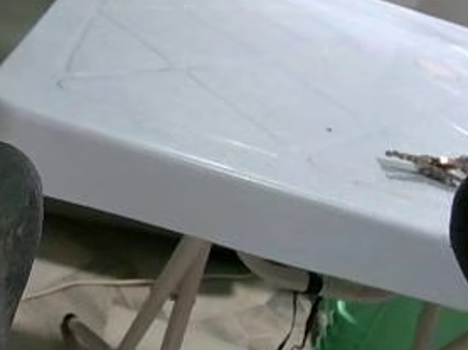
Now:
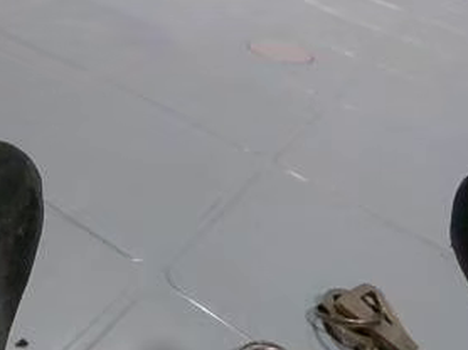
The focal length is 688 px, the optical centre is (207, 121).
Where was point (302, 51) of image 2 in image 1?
[451, 73]
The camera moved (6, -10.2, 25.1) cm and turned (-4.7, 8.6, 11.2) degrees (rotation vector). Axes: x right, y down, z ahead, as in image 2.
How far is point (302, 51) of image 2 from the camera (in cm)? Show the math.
In image 1: (451, 73)
Lens distortion: small
With the camera's turn undone = (451, 73) rotated by (4.7, -8.6, -11.2) degrees = (324, -16)
Disparity in y = -16 - 51 = -67 px
Pixels from centre = -16 - 121 = -137 px
Depth = (focal length * move down - pixels from centre * move ahead) / disparity = (688 * (-10.2) - (-137) * 25.1) / (-67) = (-7017.6 - (-3438.7)) / (-67) = -3578.9 / (-67) = 53.4 cm
